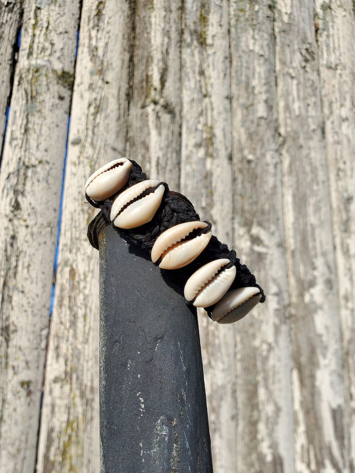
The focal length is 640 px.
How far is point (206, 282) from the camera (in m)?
0.191
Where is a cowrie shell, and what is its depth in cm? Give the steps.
Pixel: (179, 248)
Edges: (152, 261), (210, 230)
Size in pixels = √((210 − 152)² + (261 − 230)²) = 66 px
Real size ≈ 1.9 cm
Distance = focal length × real size ÷ size in pixels = 640 × 1.9 ÷ 66 = 18.4 cm
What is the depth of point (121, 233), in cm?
19.5
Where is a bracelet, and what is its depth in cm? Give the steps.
Pixel: (174, 240)
Edges: (97, 170), (250, 309)
Size in pixels = √((250 − 97)² + (309 − 170)²) = 207 px
Real size ≈ 6.2 cm
Distance = focal length × real size ÷ size in pixels = 640 × 6.2 ÷ 207 = 19.2 cm
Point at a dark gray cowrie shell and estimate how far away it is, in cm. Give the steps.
Pixel: (235, 304)
Edges: (212, 319), (259, 290)
Size in pixels = √((259 − 212)² + (319 − 290)²) = 55 px
Real size ≈ 1.7 cm
Distance = focal length × real size ÷ size in pixels = 640 × 1.7 ÷ 55 = 19.8 cm
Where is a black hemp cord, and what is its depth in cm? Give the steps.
Pixel: (169, 219)
Edges: (86, 194), (264, 299)
Size in pixels = √((264 − 86)² + (299 − 194)²) = 207 px
Real size ≈ 6.3 cm
Distance = focal length × real size ÷ size in pixels = 640 × 6.3 ÷ 207 = 19.5 cm
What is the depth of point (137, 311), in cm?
18.8
